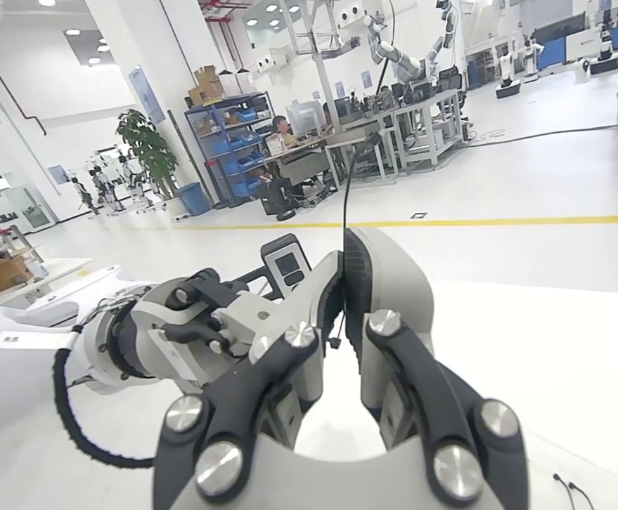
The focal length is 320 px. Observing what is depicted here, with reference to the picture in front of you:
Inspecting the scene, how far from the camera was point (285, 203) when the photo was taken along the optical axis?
4.014 metres

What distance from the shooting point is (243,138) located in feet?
15.687

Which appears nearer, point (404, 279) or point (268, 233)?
point (404, 279)

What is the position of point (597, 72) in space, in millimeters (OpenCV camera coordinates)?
(4671, -2955, 4535)

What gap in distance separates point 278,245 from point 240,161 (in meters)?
4.939

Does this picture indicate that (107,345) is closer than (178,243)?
Yes

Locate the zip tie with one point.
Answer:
[345, 215]

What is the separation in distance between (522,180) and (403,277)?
10.595ft

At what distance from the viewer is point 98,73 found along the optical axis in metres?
6.450

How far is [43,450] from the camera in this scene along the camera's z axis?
170.0 cm

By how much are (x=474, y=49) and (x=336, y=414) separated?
668.5cm

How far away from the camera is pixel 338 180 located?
4.383 meters

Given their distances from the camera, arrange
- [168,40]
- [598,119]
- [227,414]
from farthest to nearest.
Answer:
[168,40] > [598,119] > [227,414]

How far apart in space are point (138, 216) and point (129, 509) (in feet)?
19.053

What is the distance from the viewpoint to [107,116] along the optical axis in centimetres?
661.5

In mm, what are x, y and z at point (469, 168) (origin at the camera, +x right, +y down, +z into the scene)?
(1850, -998, 3383)

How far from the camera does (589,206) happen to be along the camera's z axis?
1.876 metres

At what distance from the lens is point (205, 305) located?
18.0 centimetres
